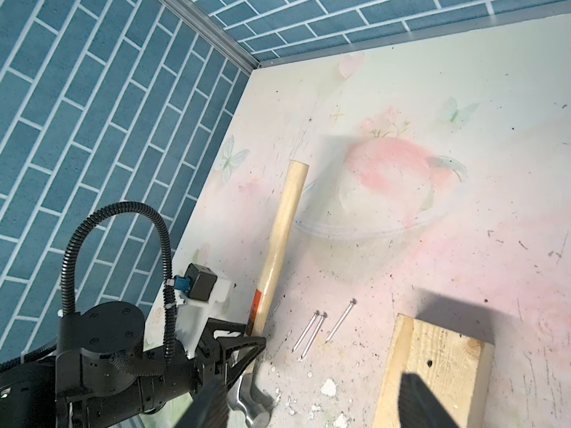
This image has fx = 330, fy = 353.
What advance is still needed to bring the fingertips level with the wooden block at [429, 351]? 15.0 centimeters
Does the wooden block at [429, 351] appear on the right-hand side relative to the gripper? yes
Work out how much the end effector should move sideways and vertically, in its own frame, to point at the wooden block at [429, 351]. 11.1 centimeters to the right, 16.1 centimeters down
